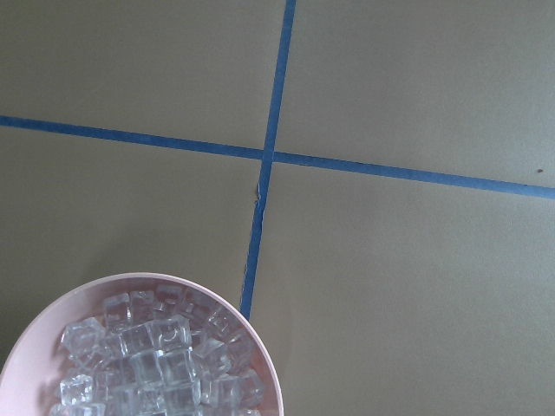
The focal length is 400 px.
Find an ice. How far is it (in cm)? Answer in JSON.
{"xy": [116, 305], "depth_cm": 32.7}
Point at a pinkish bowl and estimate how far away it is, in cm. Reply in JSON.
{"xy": [35, 363], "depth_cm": 30.6}
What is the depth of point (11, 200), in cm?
39.0
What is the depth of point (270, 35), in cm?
40.3
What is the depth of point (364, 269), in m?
0.38
